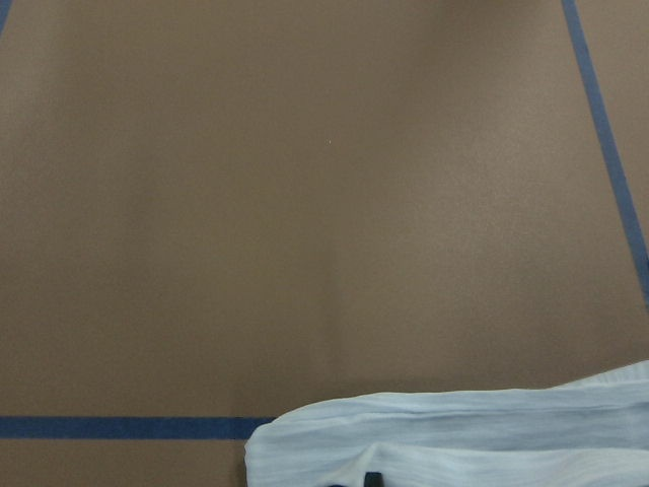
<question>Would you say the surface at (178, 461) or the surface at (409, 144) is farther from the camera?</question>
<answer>The surface at (409, 144)</answer>
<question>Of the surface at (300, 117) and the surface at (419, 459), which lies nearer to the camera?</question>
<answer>The surface at (419, 459)</answer>
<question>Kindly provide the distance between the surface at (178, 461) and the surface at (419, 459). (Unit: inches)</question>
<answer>Approx. 4.3 in</answer>
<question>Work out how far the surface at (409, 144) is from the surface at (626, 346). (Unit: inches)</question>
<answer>Approx. 6.3 in</answer>
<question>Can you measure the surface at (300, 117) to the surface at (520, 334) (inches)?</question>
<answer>Approx. 7.0 in</answer>
